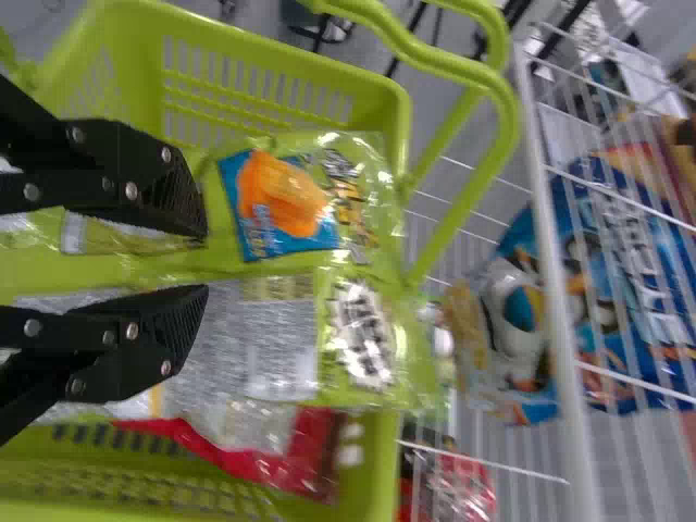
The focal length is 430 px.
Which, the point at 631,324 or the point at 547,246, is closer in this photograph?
the point at 547,246

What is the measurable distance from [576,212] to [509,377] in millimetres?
188

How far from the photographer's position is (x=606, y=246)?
41.6cm

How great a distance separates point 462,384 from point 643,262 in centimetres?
23.3

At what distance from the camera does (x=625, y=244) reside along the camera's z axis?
406 millimetres

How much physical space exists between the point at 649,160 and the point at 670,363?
0.671 ft

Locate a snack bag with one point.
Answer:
[375,224]

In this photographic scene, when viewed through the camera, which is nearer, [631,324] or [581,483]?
[581,483]

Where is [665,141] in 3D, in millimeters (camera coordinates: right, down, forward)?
(309, -116, 421)

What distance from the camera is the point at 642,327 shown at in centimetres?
37.1

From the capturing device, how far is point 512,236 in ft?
1.700

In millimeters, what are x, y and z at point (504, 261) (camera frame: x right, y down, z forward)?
(178, 4, 505)

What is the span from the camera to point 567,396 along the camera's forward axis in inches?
8.90

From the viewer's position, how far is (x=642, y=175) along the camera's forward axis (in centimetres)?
42.2

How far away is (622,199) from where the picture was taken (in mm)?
404

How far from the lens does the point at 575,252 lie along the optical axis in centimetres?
43.7

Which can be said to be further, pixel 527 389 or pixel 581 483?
pixel 527 389

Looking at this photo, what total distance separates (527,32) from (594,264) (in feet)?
0.774
